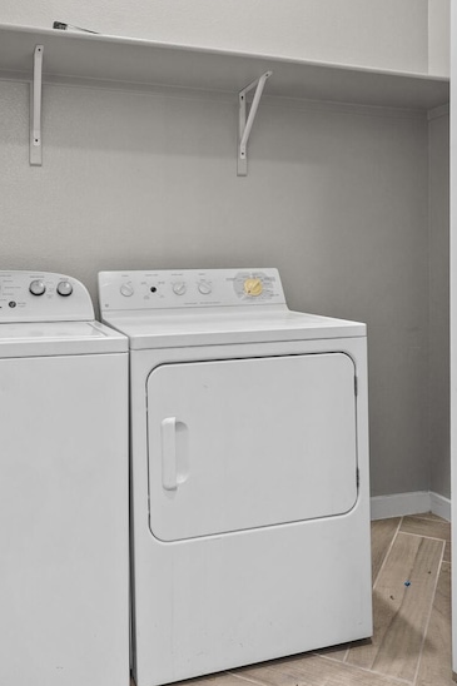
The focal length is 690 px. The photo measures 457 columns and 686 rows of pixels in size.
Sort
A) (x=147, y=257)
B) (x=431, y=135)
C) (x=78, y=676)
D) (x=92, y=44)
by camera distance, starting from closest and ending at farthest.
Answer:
(x=78, y=676) < (x=92, y=44) < (x=147, y=257) < (x=431, y=135)

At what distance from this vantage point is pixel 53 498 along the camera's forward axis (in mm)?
1517

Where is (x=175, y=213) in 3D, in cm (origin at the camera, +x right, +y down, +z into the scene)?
(-18, -45, 237)

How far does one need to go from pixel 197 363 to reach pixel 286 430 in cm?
29

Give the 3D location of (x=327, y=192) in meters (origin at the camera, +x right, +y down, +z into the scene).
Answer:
(0.37, -0.58, 2.62)

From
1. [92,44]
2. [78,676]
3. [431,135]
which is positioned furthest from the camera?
[431,135]

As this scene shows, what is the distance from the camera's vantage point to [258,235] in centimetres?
251

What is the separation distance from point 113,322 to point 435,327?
139cm

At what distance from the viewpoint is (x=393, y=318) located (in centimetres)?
277

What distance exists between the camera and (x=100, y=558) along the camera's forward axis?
157 cm

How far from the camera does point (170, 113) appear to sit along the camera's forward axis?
2332 mm

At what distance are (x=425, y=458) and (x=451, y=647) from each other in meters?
1.08

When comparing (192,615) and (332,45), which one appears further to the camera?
(332,45)

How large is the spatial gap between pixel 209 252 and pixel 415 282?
0.90m

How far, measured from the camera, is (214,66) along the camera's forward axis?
6.86 ft

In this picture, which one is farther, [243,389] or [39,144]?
[39,144]

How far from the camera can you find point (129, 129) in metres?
2.28

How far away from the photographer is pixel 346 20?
8.32ft

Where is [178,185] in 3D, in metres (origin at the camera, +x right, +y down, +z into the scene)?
(-0.17, -0.55, 2.37)

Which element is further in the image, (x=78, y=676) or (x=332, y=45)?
(x=332, y=45)

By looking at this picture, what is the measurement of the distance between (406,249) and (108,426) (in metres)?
1.65

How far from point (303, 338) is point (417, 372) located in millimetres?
1206

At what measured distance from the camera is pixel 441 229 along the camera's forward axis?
8.97ft
